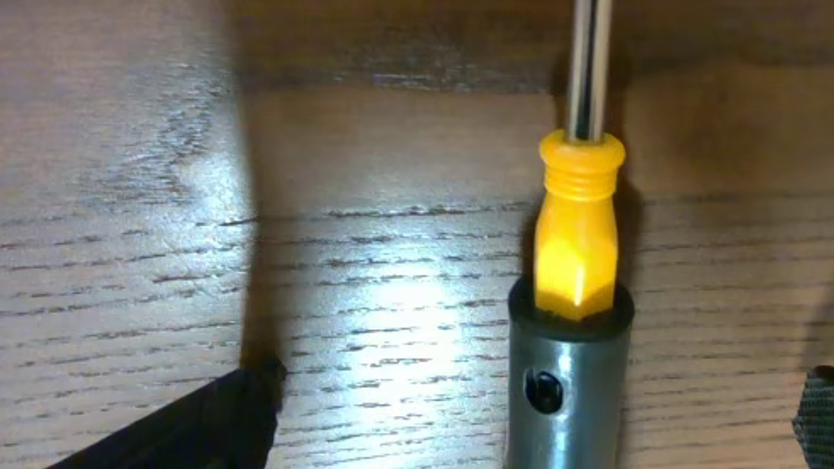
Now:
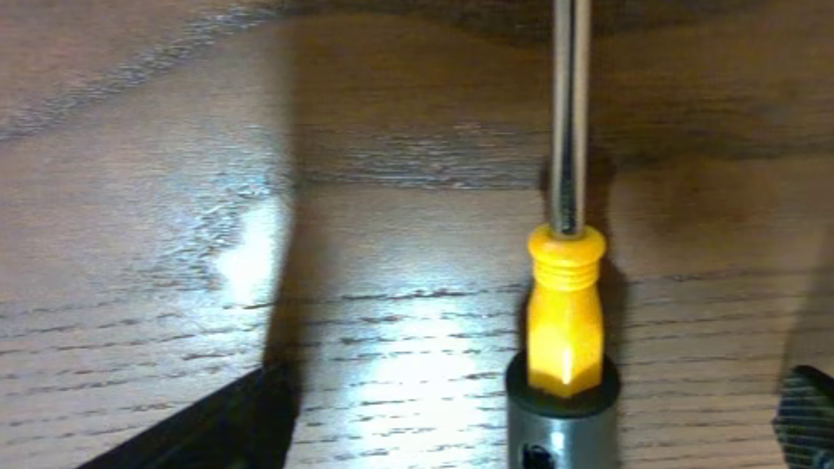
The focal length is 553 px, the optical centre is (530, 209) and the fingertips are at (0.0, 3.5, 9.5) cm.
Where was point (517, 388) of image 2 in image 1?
[522, 310]
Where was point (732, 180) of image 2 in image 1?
[763, 90]
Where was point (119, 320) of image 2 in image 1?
[78, 237]
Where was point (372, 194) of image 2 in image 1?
[364, 96]
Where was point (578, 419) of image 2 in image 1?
[589, 343]
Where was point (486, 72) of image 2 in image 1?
out of view
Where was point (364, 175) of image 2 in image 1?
[355, 73]
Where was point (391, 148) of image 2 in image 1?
[386, 41]
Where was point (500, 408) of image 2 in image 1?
[499, 338]
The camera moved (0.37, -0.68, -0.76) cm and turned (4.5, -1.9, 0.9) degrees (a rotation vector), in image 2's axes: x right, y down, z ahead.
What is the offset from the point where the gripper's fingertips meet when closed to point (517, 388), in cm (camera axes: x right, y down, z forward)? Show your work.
Same point in image 1: (522, 310)
Lens distortion: small
Without the rotation = (522, 310) rotated by (-4.5, 1.9, -0.9) degrees = (542, 356)
Parallax in y = 356 - 388 = -32 px
Pixels from centre = 356 - 209 = 147 px
Depth = (focal length · move down - pixels from centre · move ahead) / parallax = (553 · (-0.68) - 147 · (-0.76)) / (-32) = (-376.04 - (-111.72)) / (-32) = -264.32 / (-32) = 8.3 cm
Right of the camera = (x - centre x) · depth / focal length = (517 - 530) · 8.3 / 553 = -0.2 cm
Down from the camera = (y - centre y) · depth / focal length = (388 - 209) · 8.3 / 553 = 2.7 cm
Offset = (right, down, depth) - fingertips = (-0.2, 2.7, 8.3) - (0.0, 3.5, 9.5) = (-0.2, -0.8, -1.2) cm
Between the fingers? maybe
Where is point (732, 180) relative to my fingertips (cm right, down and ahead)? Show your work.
Same point in image 1: (763, 90)
Lens distortion: small
Without the rotation = (763, 90) rotated by (-4.5, 1.9, -0.9) degrees = (780, 130)
Parallax in y = 130 - 180 = -50 px
Pixels from centre = 130 - 209 = -79 px
Depth = (focal length · move down - pixels from centre · move ahead) / parallax = (553 · (-0.68) - (-79) · (-0.76)) / (-50) = (-376.04 - 60.04) / (-50) = -436.08 / (-50) = 8.7 cm
Right of the camera = (x - centre x) · depth / focal length = (732 - 530) · 8.7 / 553 = 3.2 cm
Down from the camera = (y - centre y) · depth / focal length = (180 - 209) · 8.7 / 553 = -0.5 cm
Offset = (right, down, depth) - fingertips = (3.2, -0.5, 8.7) - (0.0, 3.5, 9.5) = (3.2, -4.0, -0.8) cm
Between the fingers? no
